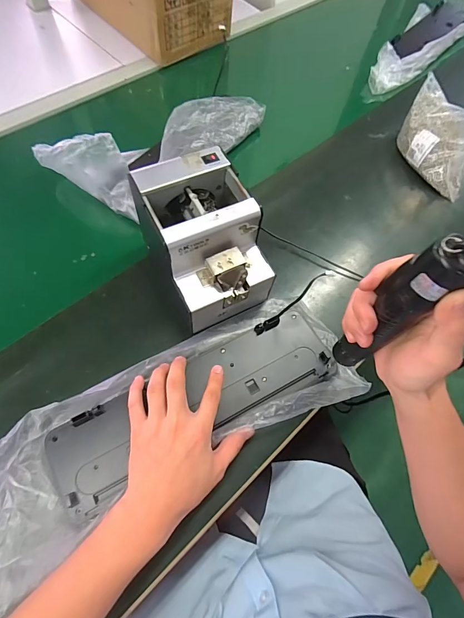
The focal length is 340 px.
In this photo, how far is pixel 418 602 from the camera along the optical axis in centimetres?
41.0

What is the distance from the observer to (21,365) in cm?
43.7

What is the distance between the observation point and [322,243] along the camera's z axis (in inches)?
22.23

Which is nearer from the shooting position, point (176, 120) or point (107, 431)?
point (107, 431)

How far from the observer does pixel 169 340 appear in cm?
47.9

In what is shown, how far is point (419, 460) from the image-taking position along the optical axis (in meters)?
0.346

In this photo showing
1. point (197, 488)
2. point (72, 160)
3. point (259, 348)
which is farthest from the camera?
point (72, 160)

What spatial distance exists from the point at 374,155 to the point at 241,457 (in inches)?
25.08

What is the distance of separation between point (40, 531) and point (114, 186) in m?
0.478

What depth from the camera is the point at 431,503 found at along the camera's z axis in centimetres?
35.6

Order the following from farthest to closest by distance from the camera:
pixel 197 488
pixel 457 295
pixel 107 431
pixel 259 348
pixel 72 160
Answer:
pixel 72 160 → pixel 259 348 → pixel 107 431 → pixel 197 488 → pixel 457 295

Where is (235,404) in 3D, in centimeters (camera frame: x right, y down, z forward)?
(0.5, 12.2, 42.8)

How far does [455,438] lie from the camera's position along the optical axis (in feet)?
1.042

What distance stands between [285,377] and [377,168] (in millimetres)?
493

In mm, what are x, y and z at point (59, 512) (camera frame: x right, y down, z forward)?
(-191, 226, 372)

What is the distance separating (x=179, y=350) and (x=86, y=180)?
0.323m

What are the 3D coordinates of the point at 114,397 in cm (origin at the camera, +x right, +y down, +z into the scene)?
(-14.9, 11.2, 42.5)

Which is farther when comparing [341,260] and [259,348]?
[341,260]

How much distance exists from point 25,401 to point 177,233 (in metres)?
0.288

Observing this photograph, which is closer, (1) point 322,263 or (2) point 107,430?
(2) point 107,430

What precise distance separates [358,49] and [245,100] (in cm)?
96.9

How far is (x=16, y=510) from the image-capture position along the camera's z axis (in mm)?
363

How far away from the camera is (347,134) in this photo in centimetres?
68.9
